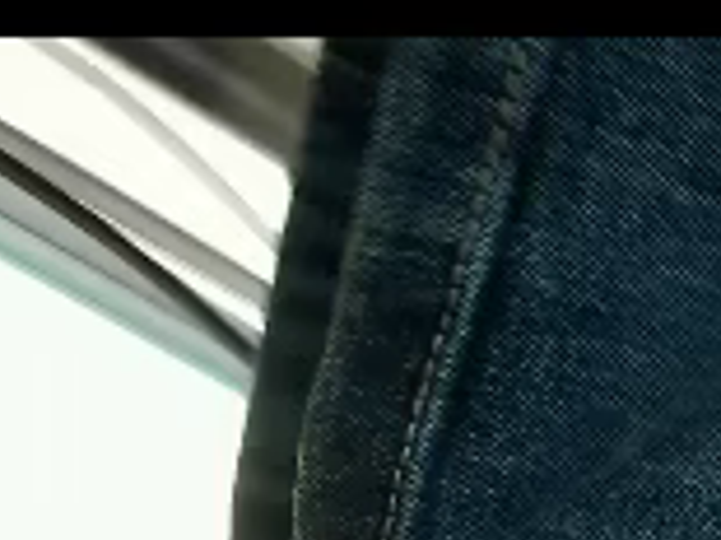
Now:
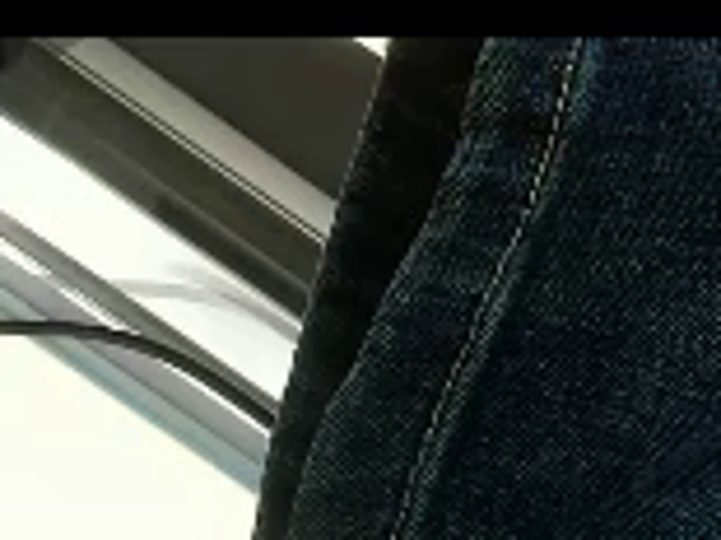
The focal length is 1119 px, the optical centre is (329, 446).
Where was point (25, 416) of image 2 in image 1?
out of view
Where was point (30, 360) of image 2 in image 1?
out of view
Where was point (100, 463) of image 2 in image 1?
out of view
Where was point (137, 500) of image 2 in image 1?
out of view
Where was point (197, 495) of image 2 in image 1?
out of view
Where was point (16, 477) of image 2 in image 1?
out of view
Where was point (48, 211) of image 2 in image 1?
out of view
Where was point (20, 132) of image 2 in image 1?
out of view
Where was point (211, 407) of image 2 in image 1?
out of view
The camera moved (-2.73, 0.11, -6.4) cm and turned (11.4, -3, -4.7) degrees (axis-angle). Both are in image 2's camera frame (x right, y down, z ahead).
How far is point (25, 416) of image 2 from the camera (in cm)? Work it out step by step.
Match in image 1: out of view, so can't triangulate
Depth ≈ 36.3 cm
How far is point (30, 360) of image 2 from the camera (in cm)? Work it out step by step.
Match in image 1: out of view, so can't triangulate
Depth ≈ 35.2 cm
